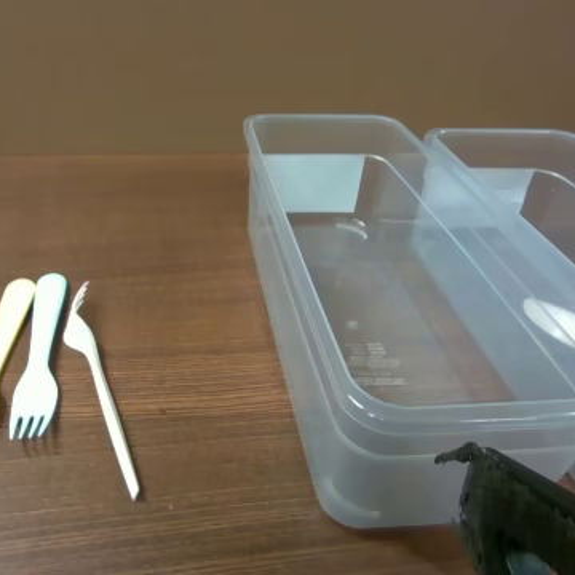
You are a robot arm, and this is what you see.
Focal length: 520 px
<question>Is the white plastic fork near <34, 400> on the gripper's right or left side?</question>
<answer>left</answer>
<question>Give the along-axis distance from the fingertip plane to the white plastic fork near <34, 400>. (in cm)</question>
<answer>16.9 centimetres</answer>
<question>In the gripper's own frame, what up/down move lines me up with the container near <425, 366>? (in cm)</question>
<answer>12.3 centimetres down</answer>
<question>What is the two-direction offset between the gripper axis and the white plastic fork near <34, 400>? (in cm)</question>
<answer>10.6 centimetres left, 11.7 centimetres down</answer>
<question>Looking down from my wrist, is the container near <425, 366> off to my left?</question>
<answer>no</answer>
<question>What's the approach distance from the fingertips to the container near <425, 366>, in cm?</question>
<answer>21.2 centimetres</answer>
